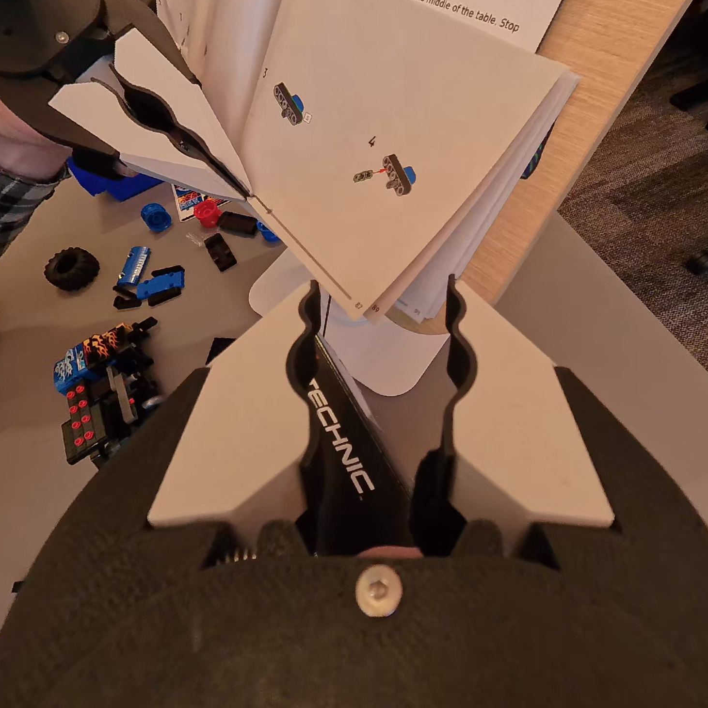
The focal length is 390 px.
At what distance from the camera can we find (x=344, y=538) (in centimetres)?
15.8

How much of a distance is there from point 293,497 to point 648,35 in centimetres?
19.3

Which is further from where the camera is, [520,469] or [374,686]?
[520,469]

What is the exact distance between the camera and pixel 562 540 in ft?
0.195

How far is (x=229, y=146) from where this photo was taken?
221mm

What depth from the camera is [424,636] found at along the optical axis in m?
0.048

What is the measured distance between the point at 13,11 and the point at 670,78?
2.084 metres

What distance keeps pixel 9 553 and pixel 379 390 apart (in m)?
0.372

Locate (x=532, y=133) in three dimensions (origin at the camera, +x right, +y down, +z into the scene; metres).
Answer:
(0.071, -0.088, 0.143)

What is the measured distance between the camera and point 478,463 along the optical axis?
71mm

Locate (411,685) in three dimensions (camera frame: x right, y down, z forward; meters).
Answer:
(0.006, 0.035, 0.045)

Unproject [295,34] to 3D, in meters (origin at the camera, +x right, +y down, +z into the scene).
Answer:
(-0.033, -0.180, 0.208)

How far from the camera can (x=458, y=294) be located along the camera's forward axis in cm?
11.8

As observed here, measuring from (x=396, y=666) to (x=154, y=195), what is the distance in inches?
26.23

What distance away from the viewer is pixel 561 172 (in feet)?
0.511

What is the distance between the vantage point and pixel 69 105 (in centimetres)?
20.4

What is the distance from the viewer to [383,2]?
171mm

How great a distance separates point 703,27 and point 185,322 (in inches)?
87.89
